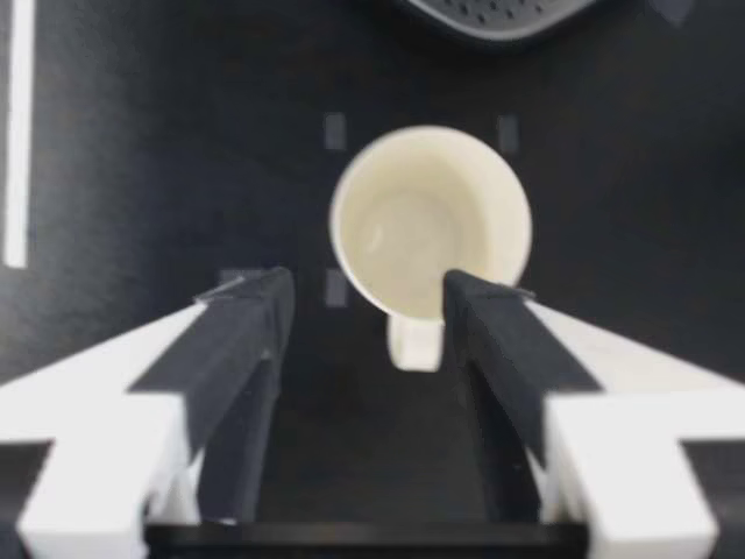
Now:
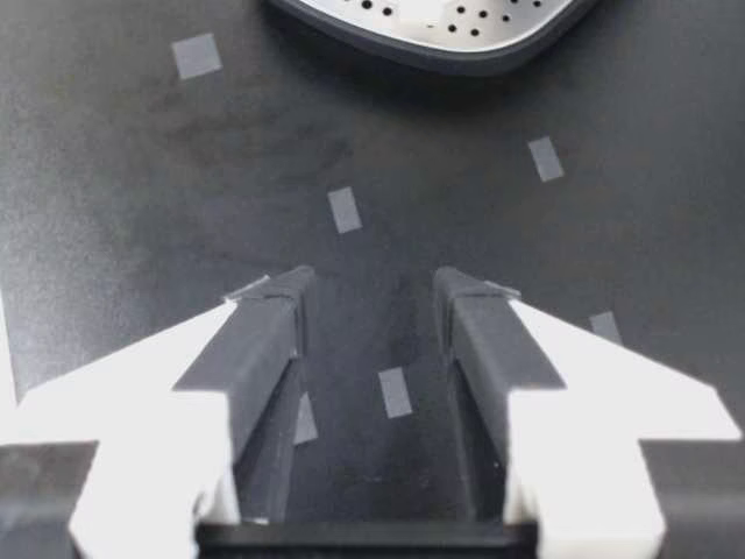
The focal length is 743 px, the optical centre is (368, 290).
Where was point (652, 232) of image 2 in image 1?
[573, 217]
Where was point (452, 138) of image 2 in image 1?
[439, 96]
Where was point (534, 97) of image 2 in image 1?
[515, 80]
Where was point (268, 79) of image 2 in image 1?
[299, 1]
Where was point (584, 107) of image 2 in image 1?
[552, 101]
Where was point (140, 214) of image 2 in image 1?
[165, 91]
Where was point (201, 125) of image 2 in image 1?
[234, 26]
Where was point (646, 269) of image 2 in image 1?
[559, 245]
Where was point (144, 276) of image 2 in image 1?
[158, 146]
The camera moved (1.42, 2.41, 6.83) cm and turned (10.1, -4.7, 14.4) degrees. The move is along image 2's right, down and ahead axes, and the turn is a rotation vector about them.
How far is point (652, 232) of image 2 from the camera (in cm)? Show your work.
Same point in image 1: (573, 217)
Lens distortion: small
Corrected for the turn = (573, 217) rotated by (-10.1, 4.7, -14.4) degrees = (629, 289)
Shift in y = 289 − 232 = 57 px
Pixels from centre = 289 − 290 = -1 px
Depth = (focal length × move down − pixels from centre × move ahead) ÷ shift = (743 × 2.41 − (-1) × 6.83) ÷ 57 = (1790.63 − (-6.83)) ÷ 57 = 1797.46 ÷ 57 = 31.5 cm
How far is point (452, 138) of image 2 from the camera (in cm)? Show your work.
Same point in image 1: (439, 96)
Lens distortion: small
Corrected for the turn = (439, 96) rotated by (-10.1, 4.7, -14.4) degrees = (464, 210)
Shift in y = 210 − 138 = 72 px
Pixels from centre = 210 − 290 = -80 px
Depth = (focal length × move down − pixels from centre × move ahead) ÷ shift = (743 × 2.41 − (-80) × 6.83) ÷ 72 = (1790.63 − (-546.4)) ÷ 72 = 2337.03 ÷ 72 = 32.5 cm
